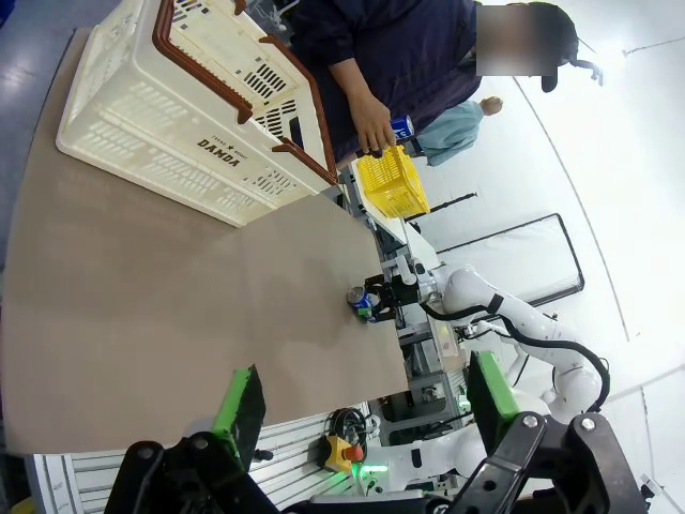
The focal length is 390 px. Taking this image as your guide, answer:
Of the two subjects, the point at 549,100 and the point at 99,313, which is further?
the point at 549,100

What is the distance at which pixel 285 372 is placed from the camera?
68.0 centimetres

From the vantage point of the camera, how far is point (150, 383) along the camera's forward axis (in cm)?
41.4

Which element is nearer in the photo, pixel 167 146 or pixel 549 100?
pixel 167 146

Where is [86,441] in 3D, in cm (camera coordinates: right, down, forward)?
(-26.7, 18.4, 30.6)

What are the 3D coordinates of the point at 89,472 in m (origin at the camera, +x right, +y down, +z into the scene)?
(-0.353, 0.289, 0.395)

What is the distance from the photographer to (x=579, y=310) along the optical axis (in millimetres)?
3789

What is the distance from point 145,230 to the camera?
484mm

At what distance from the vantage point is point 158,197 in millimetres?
526

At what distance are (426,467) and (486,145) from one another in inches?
178.21

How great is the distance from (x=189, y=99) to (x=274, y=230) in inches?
17.91

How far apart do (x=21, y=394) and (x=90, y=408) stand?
0.272 feet

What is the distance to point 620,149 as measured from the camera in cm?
376.5

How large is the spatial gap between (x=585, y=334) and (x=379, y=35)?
405.0 cm

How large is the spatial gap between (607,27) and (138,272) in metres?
6.153

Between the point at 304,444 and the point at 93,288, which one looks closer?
the point at 93,288

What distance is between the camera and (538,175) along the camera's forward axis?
426.9 centimetres

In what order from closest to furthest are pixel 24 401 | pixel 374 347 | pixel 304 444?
pixel 24 401 → pixel 304 444 → pixel 374 347

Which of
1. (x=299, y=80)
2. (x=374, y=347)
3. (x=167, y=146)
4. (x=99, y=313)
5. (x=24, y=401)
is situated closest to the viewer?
(x=24, y=401)

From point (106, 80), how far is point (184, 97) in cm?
9.2

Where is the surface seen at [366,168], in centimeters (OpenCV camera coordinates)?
(9.8, -42.9, 171.3)

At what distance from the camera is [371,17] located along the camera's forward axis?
0.877 metres

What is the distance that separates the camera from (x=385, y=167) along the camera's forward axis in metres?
1.691
